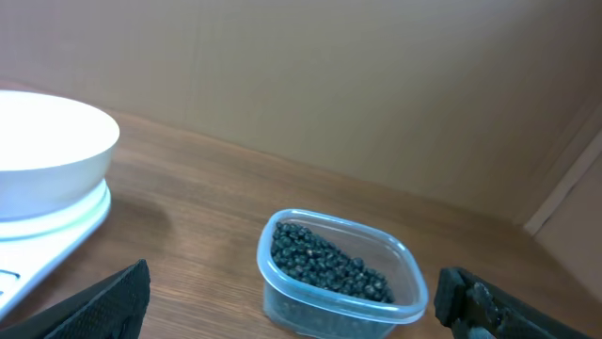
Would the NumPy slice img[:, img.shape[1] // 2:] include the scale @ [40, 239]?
no
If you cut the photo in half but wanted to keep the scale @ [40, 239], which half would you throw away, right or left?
right
